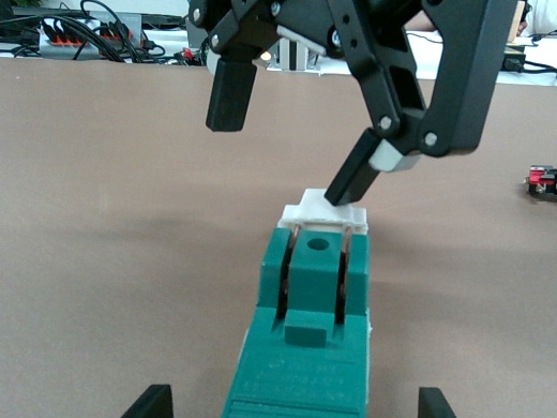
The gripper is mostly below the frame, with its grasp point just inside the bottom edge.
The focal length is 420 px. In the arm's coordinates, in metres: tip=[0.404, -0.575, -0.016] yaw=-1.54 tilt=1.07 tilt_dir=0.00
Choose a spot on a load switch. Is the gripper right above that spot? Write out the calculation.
Load switch: pixel (310, 345)
Going straight down, the gripper lands at: (296, 410)
Error right in the picture: about 0.005 m
Error up in the picture: about 0.000 m
Picture right, in the arm's axes = (cos(yaw), sin(yaw)) = (cos(-1.54), sin(-1.54)) = (0.031, -1.000)
Picture up, in the arm's axes = (-sin(yaw), cos(yaw)) = (1.000, 0.031)
Move = error right * picture right + error up * picture up = 0.005 * (0.031, -1.000) + 0.000 * (1.000, 0.031) = (0.000, -0.005) m
Goal = tip + move = (0.404, -0.575) + (0.000, -0.005) = (0.404, -0.580) m
Distance to move = sqrt(0.000^2 + (-0.005)^2) = 0.005 m
Lined up (within 0.02 m)? 0.005 < 0.02, so yes
